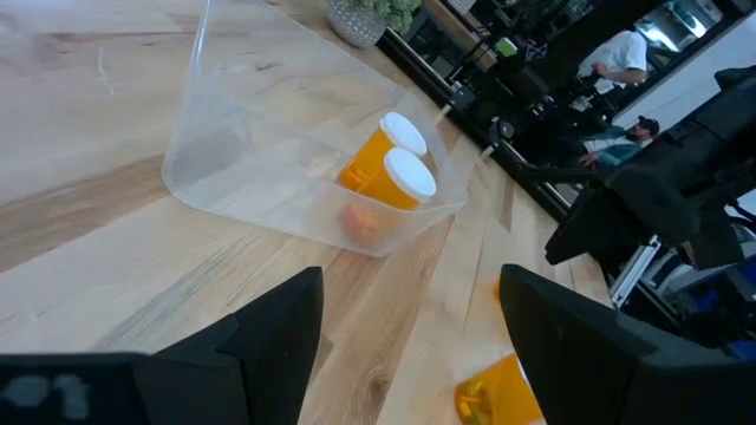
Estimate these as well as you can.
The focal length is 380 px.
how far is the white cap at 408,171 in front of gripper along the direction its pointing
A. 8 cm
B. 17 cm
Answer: B
